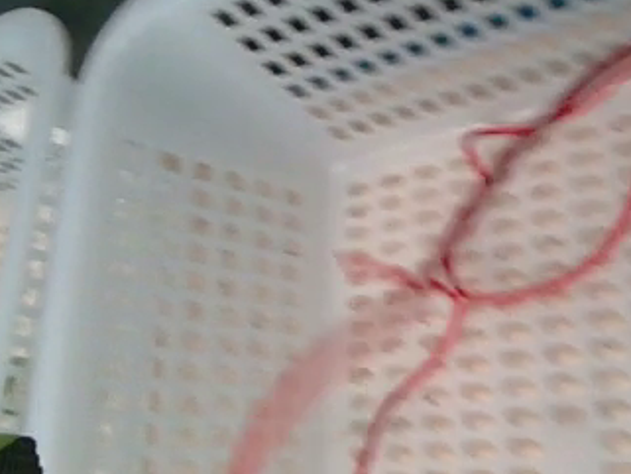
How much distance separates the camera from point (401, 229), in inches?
I'd say 11.8 inches.
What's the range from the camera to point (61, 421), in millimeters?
I'd say 240 millimeters.
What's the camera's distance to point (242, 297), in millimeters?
290 millimeters or so.
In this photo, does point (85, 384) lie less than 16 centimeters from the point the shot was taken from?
No
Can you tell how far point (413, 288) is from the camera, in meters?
Roughly 0.290 meters.
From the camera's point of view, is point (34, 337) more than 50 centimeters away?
No
